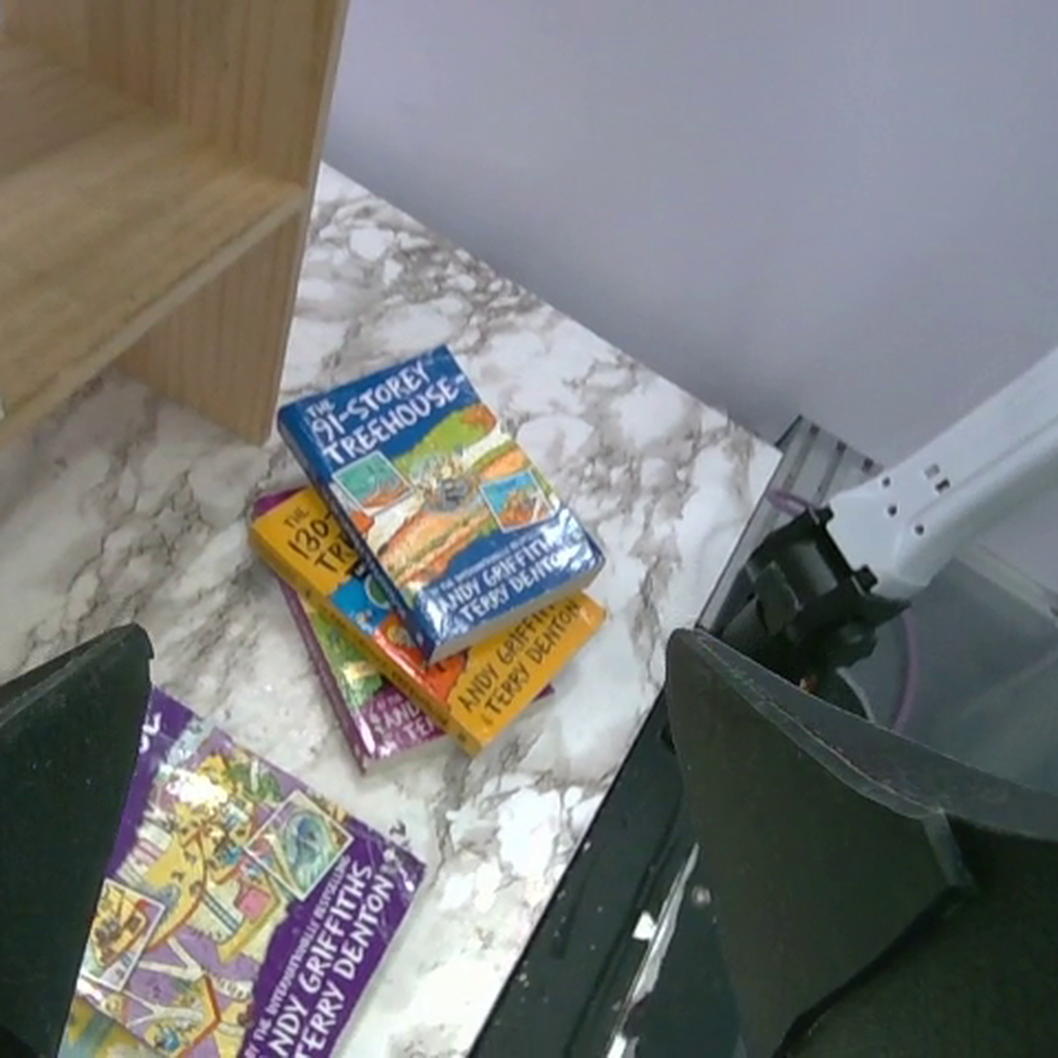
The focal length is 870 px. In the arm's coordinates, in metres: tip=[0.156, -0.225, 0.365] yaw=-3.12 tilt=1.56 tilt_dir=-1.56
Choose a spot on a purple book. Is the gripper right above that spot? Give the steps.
Purple book: pixel (254, 904)
Where the gripper would land: (246, 1009)
Offset right in the image ≈ -0.002 m
Offset up in the image ≈ 0.044 m
Image right, in the arm's axes = (cos(yaw), sin(yaw)) = (cos(-3.12), sin(-3.12)) = (-1.000, -0.022)
Image up, in the arm's axes = (-sin(yaw), cos(yaw)) = (0.022, -1.000)
Move = offset right × image right + offset up × image up = -0.002 × (-1.000, -0.022) + 0.044 × (0.022, -1.000) = (0.003, -0.044) m
New position = tip + move = (0.156, -0.225) + (0.003, -0.044) = (0.159, -0.269) m
Distance to move = √(0.003² + (-0.044)²) = 0.044 m
Lined up (within 0.02 m)? 0.044 ≥ 0.02, so no
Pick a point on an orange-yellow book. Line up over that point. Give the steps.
Orange-yellow book: pixel (479, 688)
Where the gripper would land: (246, 1009)
Offset right in the image ≈ 0.112 m
Offset up in the image ≈ 0.175 m
Image right, in the arm's axes = (cos(yaw), sin(yaw)) = (cos(-3.12), sin(-3.12)) = (-1.000, -0.022)
Image up, in the arm's axes = (-sin(yaw), cos(yaw)) = (0.022, -1.000)
Move = offset right × image right + offset up × image up = 0.112 × (-1.000, -0.022) + 0.175 × (0.022, -1.000) = (-0.108, -0.177) m
New position = tip + move = (0.156, -0.225) + (-0.108, -0.177) = (0.048, -0.402) m
Distance to move = √((-0.108)² + (-0.177)²) = 0.207 m
Lined up to begin with (within 0.02 m)? 0.207 ≥ 0.02, so no
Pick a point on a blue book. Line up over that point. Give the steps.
Blue book: pixel (470, 541)
Where the gripper would land: (246, 1009)
Offset right in the image ≈ 0.099 m
Offset up in the image ≈ 0.261 m
Image right, in the arm's axes = (cos(yaw), sin(yaw)) = (cos(-3.12), sin(-3.12)) = (-1.000, -0.022)
Image up, in the arm's axes = (-sin(yaw), cos(yaw)) = (0.022, -1.000)
Move = offset right × image right + offset up × image up = 0.099 × (-1.000, -0.022) + 0.261 × (0.022, -1.000) = (-0.093, -0.263) m
New position = tip + move = (0.156, -0.225) + (-0.093, -0.263) = (0.063, -0.488) m
Distance to move = √((-0.093)² + (-0.263)²) = 0.279 m
Lined up to begin with (within 0.02 m)? 0.279 ≥ 0.02, so no
